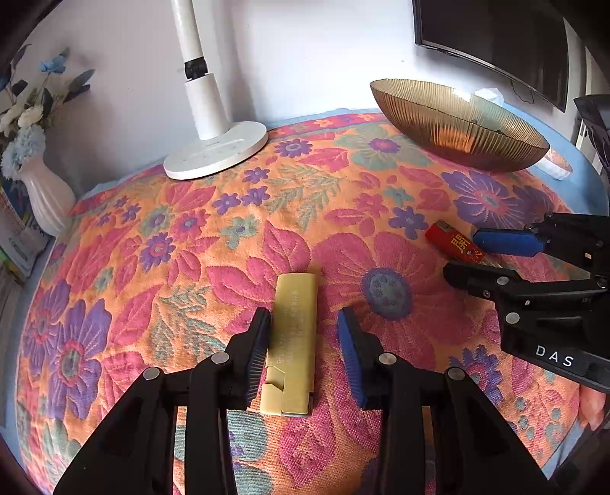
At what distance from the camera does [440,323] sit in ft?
0.372

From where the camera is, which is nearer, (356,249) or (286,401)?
(286,401)

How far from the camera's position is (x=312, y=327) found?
0.375ft

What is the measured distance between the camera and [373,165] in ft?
0.750

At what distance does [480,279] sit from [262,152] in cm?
26.8

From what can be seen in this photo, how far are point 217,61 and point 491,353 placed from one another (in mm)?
496

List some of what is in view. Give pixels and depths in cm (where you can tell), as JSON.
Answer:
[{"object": "yellow lighter", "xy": [296, 335], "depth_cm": 11.1}, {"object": "red lighter", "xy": [450, 242], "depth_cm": 14.0}, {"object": "dark monitor", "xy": [496, 38]}]

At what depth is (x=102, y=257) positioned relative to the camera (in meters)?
0.180

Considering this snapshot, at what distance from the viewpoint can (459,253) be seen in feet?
0.437

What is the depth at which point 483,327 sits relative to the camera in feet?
0.345

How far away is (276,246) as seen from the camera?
16.5cm

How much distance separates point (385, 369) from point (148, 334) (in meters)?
0.144

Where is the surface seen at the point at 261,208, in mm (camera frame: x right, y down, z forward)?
(-35, -39, 194)

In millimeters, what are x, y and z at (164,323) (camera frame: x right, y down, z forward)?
(-92, 46, 132)

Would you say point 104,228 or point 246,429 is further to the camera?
point 104,228

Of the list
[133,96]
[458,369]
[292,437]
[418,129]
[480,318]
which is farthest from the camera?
[133,96]

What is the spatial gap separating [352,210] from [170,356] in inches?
6.64

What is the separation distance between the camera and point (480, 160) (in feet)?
0.579
